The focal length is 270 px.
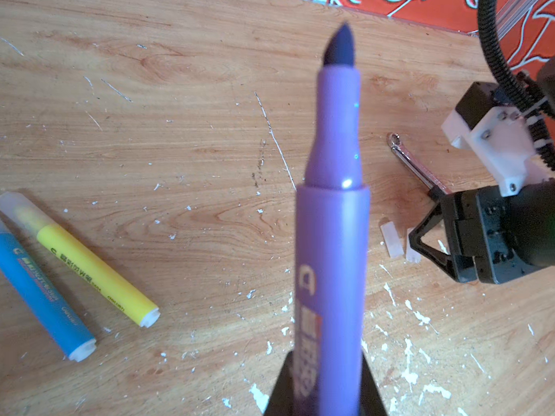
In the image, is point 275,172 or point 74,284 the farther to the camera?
point 275,172

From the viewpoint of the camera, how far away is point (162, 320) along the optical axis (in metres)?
0.223

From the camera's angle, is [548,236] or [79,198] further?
[79,198]

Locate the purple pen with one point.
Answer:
[333, 229]

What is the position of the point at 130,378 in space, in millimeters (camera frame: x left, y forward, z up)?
(100, 205, -111)

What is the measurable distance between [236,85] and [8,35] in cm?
20.2

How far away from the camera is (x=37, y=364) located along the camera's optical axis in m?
0.201

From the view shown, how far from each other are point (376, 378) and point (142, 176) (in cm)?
27.3

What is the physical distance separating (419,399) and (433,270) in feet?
0.412

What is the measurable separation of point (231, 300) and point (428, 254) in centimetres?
18.6

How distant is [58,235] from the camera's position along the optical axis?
0.223 meters

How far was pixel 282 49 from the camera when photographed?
0.377 metres

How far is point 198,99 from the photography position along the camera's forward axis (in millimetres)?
312

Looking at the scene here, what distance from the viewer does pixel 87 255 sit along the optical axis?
0.222 meters

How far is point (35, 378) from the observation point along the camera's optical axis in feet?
0.648

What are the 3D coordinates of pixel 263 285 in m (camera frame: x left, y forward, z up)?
(0.011, 0.247, -0.065)

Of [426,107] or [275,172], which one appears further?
[426,107]

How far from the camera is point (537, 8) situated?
1.667 ft
